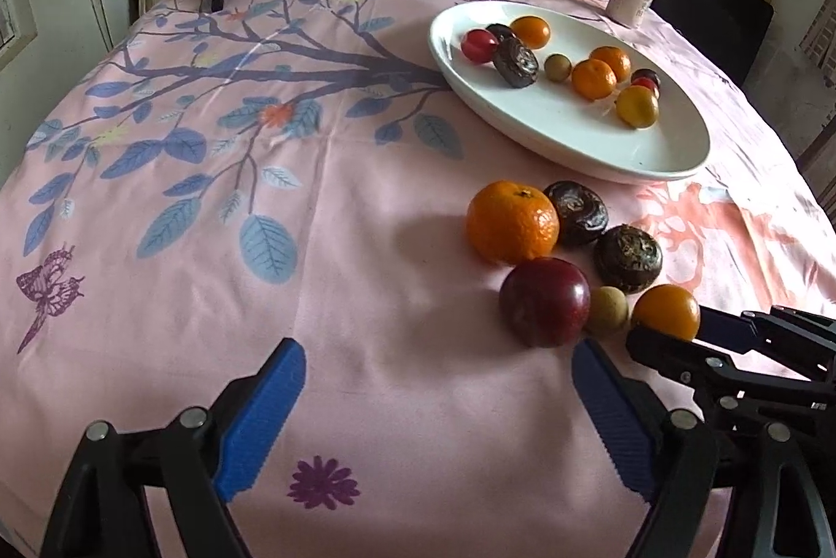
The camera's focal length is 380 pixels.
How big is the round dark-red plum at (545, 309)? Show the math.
Actual size ≈ 3.8 cm
Endpoints: (545, 257), (545, 348)
Size in pixels = 348 - 257 = 91 px
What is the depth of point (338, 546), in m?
0.100
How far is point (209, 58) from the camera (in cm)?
27.4
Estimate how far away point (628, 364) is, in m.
0.163
